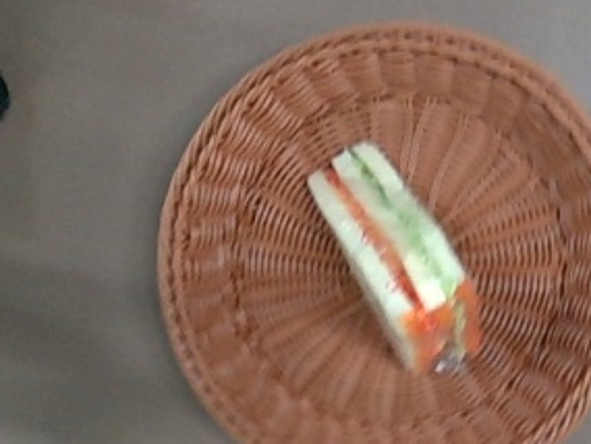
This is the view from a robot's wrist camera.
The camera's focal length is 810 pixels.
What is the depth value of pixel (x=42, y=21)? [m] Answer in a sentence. Pixel (x=42, y=21) sits about 0.568 m away.
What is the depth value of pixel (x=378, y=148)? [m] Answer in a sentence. Pixel (x=378, y=148) sits about 0.527 m away.
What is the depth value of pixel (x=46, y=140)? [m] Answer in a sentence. Pixel (x=46, y=140) sits about 0.573 m away.
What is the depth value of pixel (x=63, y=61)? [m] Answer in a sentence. Pixel (x=63, y=61) sits about 0.568 m away.
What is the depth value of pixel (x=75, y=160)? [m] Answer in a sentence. Pixel (x=75, y=160) sits about 0.571 m away.
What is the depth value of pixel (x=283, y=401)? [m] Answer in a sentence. Pixel (x=283, y=401) sits about 0.535 m away.
